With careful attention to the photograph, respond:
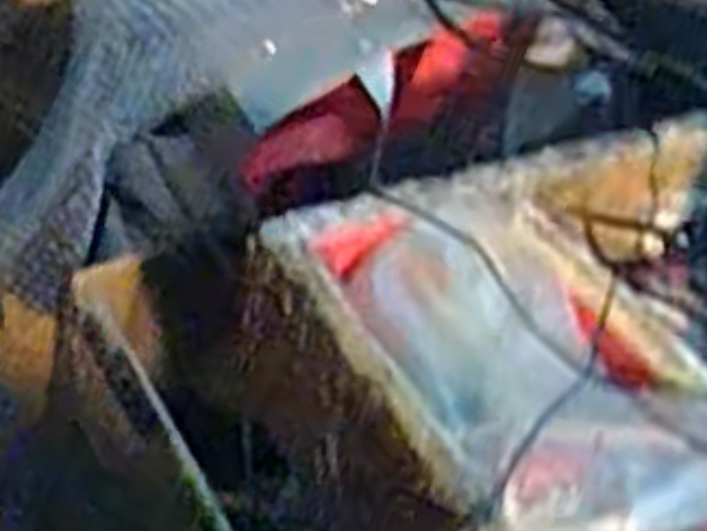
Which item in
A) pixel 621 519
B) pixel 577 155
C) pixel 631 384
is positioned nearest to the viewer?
pixel 621 519

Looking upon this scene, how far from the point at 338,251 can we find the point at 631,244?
0.174 m

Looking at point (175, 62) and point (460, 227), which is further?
point (175, 62)

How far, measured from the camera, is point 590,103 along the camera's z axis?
834 millimetres

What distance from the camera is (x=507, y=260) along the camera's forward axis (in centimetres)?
60.1

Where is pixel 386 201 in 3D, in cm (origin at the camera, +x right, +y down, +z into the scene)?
(1.5, -3.0, 62.2)

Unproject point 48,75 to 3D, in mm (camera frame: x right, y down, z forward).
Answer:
(-249, -156, 1080)

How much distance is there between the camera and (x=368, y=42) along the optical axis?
842 mm

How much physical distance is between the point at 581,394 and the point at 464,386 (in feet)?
0.156

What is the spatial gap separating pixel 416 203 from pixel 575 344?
10.0 cm

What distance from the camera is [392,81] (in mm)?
856

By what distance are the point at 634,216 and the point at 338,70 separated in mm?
238

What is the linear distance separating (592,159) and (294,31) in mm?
276

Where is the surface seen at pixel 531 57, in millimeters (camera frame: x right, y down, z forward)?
(107, -125, 821)

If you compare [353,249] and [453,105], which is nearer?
[353,249]

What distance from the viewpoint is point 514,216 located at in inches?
24.09

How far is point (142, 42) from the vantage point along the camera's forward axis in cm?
92.6

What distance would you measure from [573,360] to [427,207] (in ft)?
0.329

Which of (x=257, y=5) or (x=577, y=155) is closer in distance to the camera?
(x=577, y=155)

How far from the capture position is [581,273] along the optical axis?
61.0 cm

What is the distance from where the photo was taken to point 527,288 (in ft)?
1.953

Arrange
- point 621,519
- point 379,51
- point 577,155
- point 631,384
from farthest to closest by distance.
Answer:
point 379,51, point 577,155, point 631,384, point 621,519

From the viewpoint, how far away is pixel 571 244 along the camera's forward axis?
636 mm
